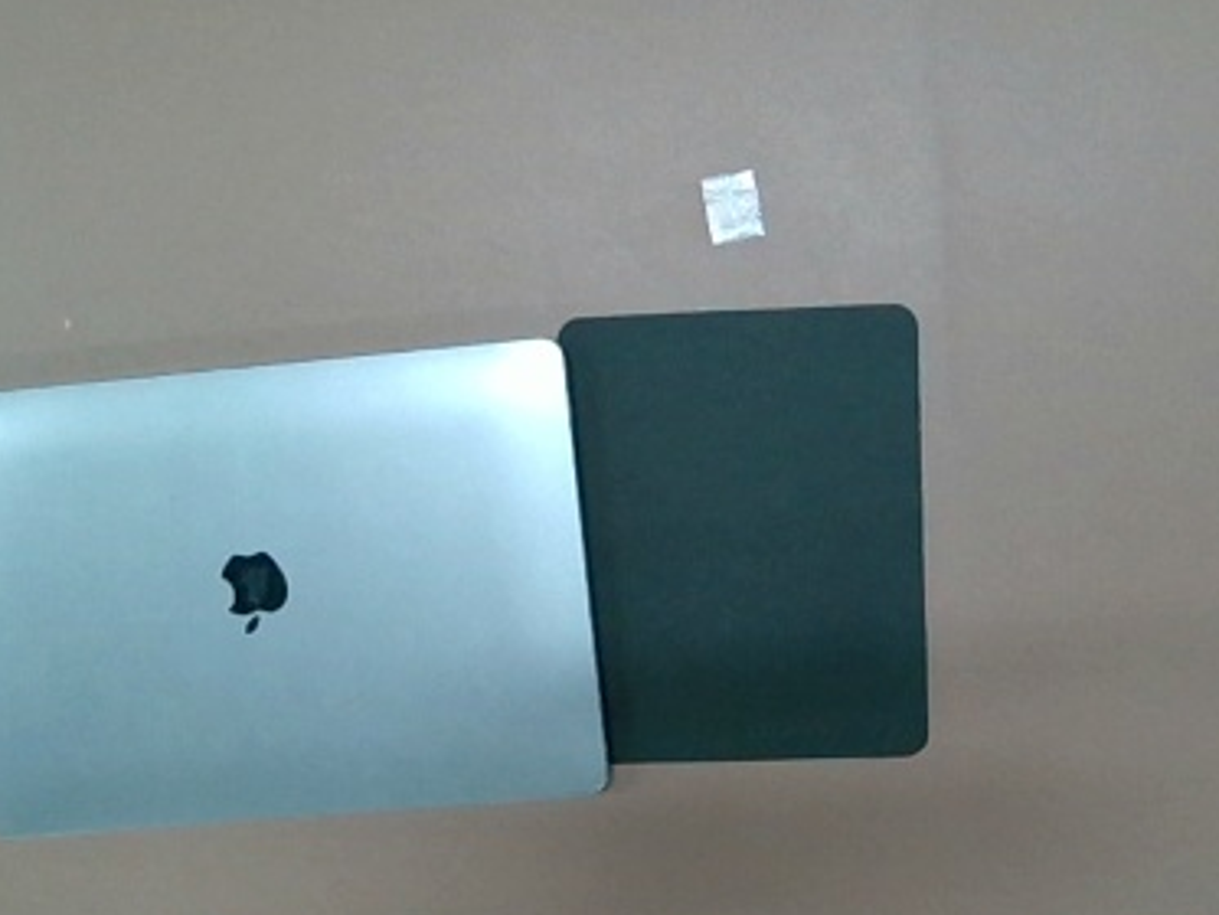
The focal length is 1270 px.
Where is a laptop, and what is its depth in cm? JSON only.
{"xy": [256, 593], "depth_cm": 58.3}
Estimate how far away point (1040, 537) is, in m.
0.577
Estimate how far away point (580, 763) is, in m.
0.585
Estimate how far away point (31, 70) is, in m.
0.575
